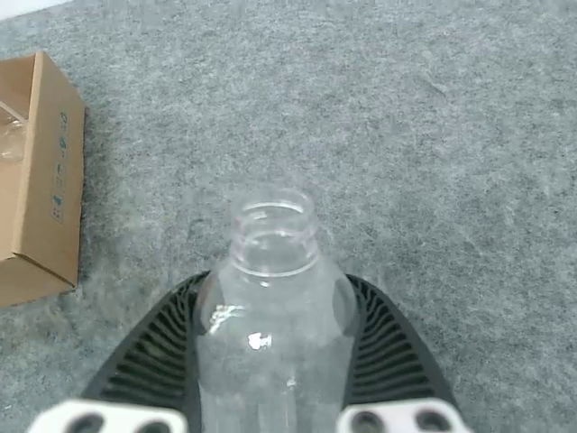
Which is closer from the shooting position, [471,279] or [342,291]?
[342,291]

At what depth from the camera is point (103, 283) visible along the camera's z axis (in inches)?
9.44

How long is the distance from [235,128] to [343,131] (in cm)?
7.5

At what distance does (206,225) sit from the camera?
0.814ft

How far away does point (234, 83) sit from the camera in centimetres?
30.2

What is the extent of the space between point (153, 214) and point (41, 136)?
76 millimetres

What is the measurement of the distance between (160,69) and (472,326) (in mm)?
284

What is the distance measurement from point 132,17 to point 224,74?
124 mm

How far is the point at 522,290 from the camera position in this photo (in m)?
0.206

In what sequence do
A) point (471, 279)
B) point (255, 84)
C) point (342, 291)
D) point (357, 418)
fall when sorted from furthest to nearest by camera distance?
1. point (255, 84)
2. point (471, 279)
3. point (342, 291)
4. point (357, 418)

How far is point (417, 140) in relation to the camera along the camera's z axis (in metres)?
0.256

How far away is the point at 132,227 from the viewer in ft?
0.837

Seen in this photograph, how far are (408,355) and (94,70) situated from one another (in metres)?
0.339

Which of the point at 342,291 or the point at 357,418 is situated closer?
the point at 357,418

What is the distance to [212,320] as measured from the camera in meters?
0.111

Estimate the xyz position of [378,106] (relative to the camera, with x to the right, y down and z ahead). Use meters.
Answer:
(0.055, -0.074, 0.273)

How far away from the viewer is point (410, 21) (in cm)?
30.7

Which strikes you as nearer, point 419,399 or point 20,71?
point 419,399

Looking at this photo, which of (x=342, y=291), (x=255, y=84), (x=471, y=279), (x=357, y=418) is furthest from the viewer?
(x=255, y=84)

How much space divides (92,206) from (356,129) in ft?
0.589

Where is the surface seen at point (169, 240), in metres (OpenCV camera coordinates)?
(-0.078, 0.014, 0.247)

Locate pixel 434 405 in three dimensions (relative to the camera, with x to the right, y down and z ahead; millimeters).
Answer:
(26, 36, 79)

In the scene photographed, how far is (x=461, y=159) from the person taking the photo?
246 mm
